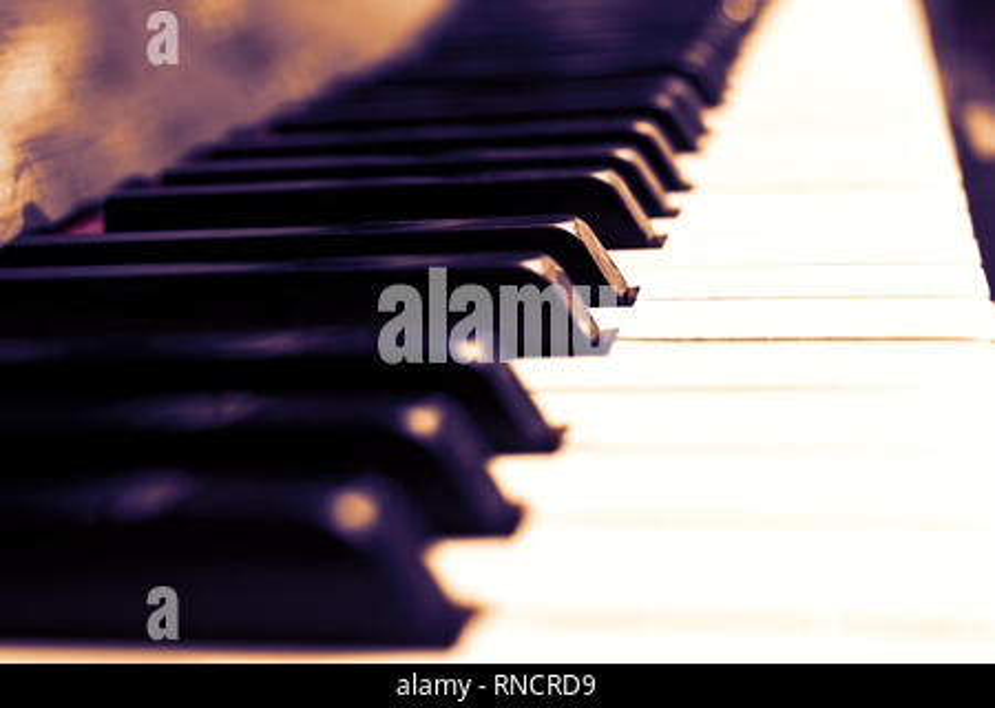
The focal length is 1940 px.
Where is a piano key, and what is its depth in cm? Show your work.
Pixel: (392, 202)
Edge pixels: (105, 206), (635, 202)
Apparent span = √((635 − 105)² + (206 − 202)²) = 530 px
Real span ≈ 8.8 cm
Depth = focal length × real span ÷ apparent span = 1940 × 8.8 ÷ 530 = 32.2 cm
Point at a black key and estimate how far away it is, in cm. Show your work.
Pixel: (337, 244)
Edge pixels: (5, 248), (606, 253)
Apparent span = √((606 − 5)² + (253 − 248)²) = 601 px
Real span ≈ 9.2 cm
Depth = focal length × real span ÷ apparent span = 1940 × 9.2 ÷ 601 = 29.7 cm
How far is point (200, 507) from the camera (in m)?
0.209
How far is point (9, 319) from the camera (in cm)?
28.0
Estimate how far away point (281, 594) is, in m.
0.208
